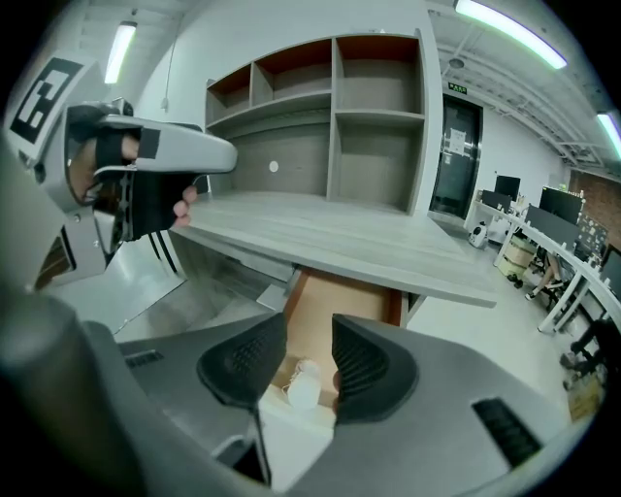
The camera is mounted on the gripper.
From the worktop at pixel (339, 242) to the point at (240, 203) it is 15 inches.
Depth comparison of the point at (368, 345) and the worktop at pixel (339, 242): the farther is the worktop at pixel (339, 242).
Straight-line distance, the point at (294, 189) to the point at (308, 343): 23 inches.
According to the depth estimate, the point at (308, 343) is 9 inches from the camera.
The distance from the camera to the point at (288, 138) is 21 inches.
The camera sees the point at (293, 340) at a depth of 9 inches.
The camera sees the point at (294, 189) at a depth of 24 inches.
